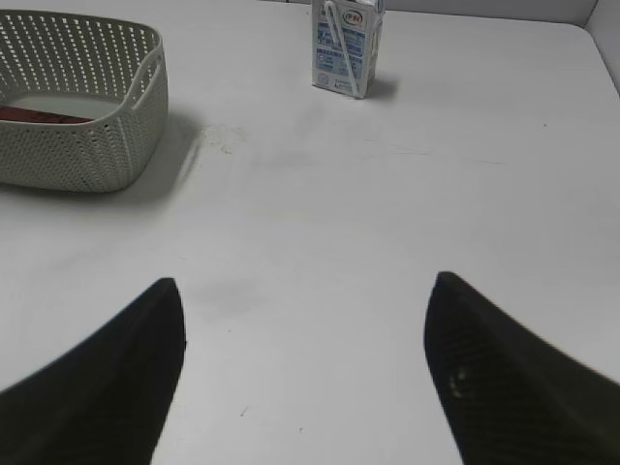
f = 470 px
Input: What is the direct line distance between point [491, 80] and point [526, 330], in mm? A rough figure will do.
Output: ~519 mm
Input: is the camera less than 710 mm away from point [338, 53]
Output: yes
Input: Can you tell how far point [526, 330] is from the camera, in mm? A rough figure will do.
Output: ~91 mm
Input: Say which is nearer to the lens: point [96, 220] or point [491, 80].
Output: point [96, 220]
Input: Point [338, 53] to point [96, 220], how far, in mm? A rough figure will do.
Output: ~286 mm
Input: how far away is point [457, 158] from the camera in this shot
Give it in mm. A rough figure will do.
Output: ~469 mm
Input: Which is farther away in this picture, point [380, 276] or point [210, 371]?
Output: point [380, 276]
